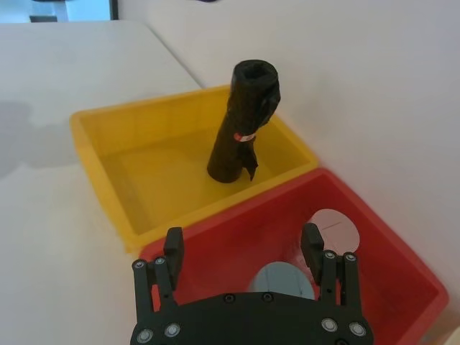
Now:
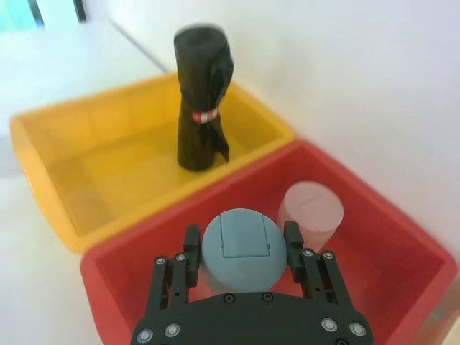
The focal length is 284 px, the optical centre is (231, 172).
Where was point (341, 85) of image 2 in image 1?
[368, 127]
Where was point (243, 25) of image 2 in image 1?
[284, 57]
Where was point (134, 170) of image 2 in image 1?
[168, 174]
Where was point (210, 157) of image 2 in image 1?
[239, 172]
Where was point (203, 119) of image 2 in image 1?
[242, 139]
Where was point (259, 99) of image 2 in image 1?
[288, 124]
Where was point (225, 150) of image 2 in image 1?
[252, 167]
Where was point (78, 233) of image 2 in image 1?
[132, 230]
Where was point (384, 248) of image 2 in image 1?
[387, 274]
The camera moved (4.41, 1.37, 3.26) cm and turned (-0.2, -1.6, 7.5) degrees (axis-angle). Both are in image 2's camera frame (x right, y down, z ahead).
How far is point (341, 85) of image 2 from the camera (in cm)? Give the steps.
Same point in image 1: (368, 127)
Lens distortion: small
Without the rotation = (368, 127) rotated by (0.2, 1.6, -7.5) degrees = (371, 107)
Disparity in x = 371 − 341 = 30 px
Pixels from centre = 371 − 231 = 140 px
Depth = (focal length × move right − pixels from centre × move ahead) ÷ disparity = (284 × 4.41 − 140 × 3.26) ÷ 30 = (1252.44 − 456.4) ÷ 30 = 796.04 ÷ 30 = 26.5 cm
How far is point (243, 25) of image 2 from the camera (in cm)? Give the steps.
Same point in image 1: (284, 57)
Lens distortion: small
Without the rotation = (284, 57) rotated by (0.2, 1.6, -7.5) degrees = (277, 49)
Disparity in x = 277 − 243 = 34 px
Pixels from centre = 277 − 231 = 46 px
Depth = (focal length × move right − pixels from centre × move ahead) ÷ disparity = (284 × 4.41 − 46 × 3.26) ÷ 34 = (1252.44 − 149.96) ÷ 34 = 1102.48 ÷ 34 = 32.4 cm
